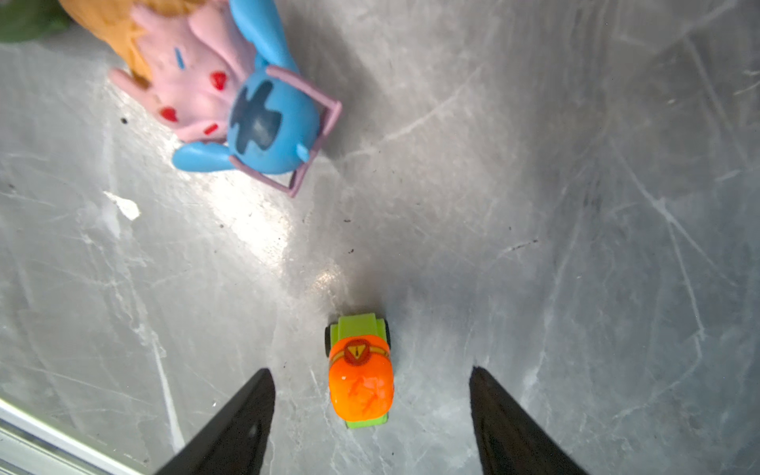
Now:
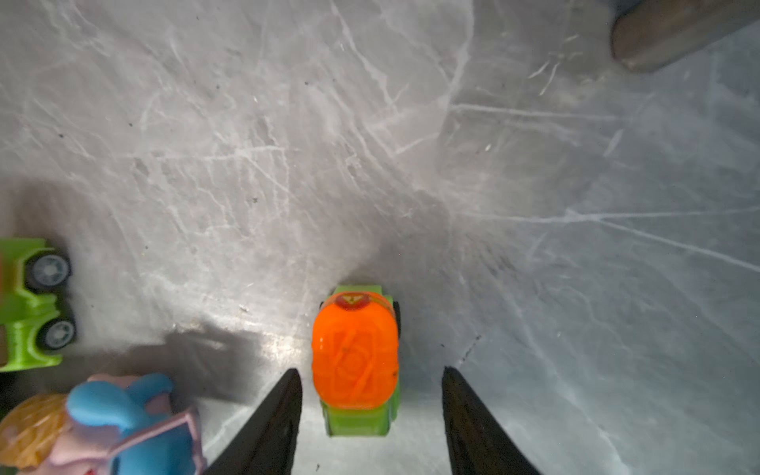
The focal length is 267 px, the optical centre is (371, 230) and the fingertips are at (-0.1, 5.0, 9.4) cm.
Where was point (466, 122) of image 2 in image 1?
[680, 63]
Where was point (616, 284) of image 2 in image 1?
[635, 270]
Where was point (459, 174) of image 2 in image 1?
[635, 104]
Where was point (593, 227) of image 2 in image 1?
[662, 223]
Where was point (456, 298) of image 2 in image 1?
[548, 201]
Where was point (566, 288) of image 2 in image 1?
[610, 250]
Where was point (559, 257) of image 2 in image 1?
[627, 226]
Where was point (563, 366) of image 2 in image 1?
[561, 298]
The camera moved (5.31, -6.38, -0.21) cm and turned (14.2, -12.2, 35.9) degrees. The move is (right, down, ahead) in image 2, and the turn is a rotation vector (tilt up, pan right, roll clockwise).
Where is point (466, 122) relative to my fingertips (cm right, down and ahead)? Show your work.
In image 1: (680, 63)
Lens distortion: small
With the camera's turn undone = (680, 63) rotated by (-14.2, 12.2, -35.9) degrees = (597, -45)
Parallax in y = -45 - 122 = -167 px
Pixels from centre = -45 - 230 = -275 px
Depth = (focal length * move down - pixels from centre * move ahead) / parallax = (267 * (-6.38) - (-275) * (-0.21)) / (-167) = (-1703.46 - 57.75) / (-167) = -1761.21 / (-167) = 10.5 cm
Right of the camera ~ 3.7 cm
Down from the camera ~ -4.0 cm
From the fingertips = (right, down, depth) - fingertips = (3.7, -4.0, 10.5) - (-0.1, 5.0, 9.4) = (3.8, -9.0, 1.1) cm
Between the fingers? no
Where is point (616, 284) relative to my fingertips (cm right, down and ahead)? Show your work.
In image 1: (635, 270)
Lens distortion: small
With the camera's turn undone = (635, 270) rotated by (-14.2, 12.2, -35.9) degrees = (756, 123)
Parallax in y = 123 - 284 = -161 px
Pixels from centre = 123 - 230 = -107 px
Depth = (focal length * move down - pixels from centre * move ahead) / parallax = (267 * (-6.38) - (-107) * (-0.21)) / (-161) = (-1703.46 - 22.47) / (-161) = -1725.93 / (-161) = 10.7 cm
Right of the camera ~ 9.9 cm
Down from the camera ~ 2.0 cm
From the fingertips = (right, down, depth) - fingertips = (9.9, 2.0, 10.7) - (-0.1, 5.0, 9.4) = (10.0, -3.0, 1.3) cm
Between the fingers? no
